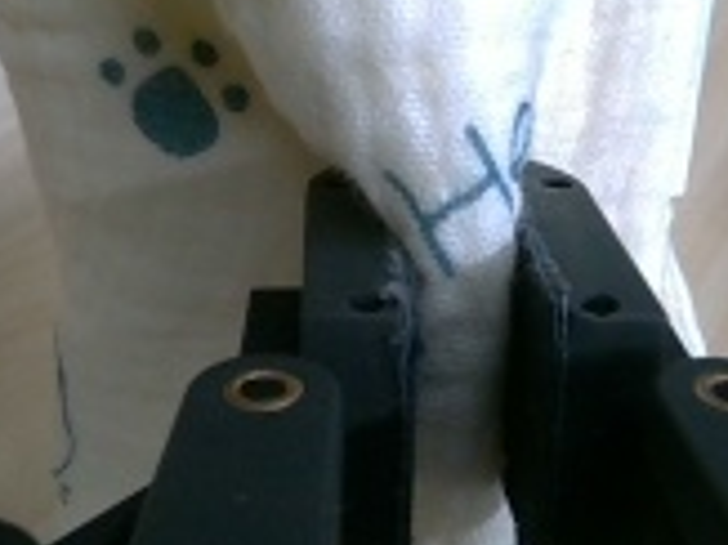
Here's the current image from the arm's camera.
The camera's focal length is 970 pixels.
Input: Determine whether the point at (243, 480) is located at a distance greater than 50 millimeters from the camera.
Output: Yes
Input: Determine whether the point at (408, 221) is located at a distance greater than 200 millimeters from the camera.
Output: No
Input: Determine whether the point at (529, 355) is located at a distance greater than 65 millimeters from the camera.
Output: Yes
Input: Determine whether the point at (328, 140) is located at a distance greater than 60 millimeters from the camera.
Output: Yes
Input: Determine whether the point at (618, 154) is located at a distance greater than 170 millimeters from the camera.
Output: No
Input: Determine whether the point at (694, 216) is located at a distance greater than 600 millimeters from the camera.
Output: No
